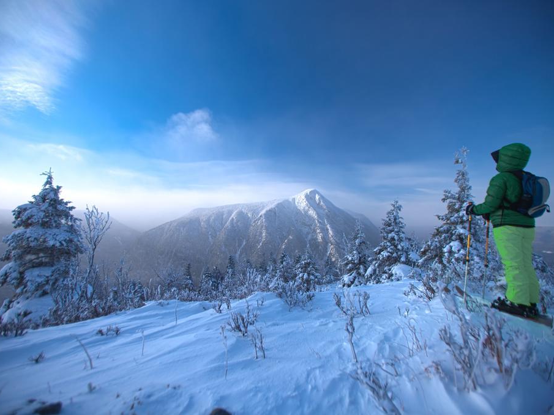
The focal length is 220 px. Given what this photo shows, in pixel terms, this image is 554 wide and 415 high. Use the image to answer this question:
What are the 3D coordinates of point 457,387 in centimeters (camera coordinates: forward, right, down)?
(156, 128, 128)

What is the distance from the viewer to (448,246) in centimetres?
1305

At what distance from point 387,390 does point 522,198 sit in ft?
10.8

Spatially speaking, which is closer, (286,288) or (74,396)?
(74,396)

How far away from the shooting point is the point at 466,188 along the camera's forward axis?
13717 mm

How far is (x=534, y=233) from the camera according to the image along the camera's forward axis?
3.17 m

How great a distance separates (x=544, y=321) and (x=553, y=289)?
165 inches

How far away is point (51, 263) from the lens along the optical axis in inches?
456

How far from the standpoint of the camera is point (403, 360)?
210 cm

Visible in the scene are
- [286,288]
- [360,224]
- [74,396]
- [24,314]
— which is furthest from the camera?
[360,224]

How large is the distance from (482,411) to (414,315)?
2.02 m

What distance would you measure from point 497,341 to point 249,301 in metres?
4.29

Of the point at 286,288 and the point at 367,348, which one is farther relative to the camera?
the point at 286,288

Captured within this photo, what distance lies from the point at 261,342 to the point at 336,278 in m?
40.7

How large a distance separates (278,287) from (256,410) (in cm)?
460

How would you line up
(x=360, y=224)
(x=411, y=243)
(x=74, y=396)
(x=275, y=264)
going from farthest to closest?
(x=275, y=264) > (x=360, y=224) > (x=411, y=243) > (x=74, y=396)

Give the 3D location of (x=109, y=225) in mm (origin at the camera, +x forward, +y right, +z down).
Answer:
(11130, -8430, 965)

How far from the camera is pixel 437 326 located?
8.75 ft

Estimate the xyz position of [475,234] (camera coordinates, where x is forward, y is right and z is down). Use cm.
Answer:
(1336, 1201, 168)

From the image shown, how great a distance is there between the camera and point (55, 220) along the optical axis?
39.5 feet

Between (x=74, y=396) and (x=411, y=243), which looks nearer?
(x=74, y=396)

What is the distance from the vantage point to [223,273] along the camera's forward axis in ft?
188

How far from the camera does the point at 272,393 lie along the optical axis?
5.79 ft
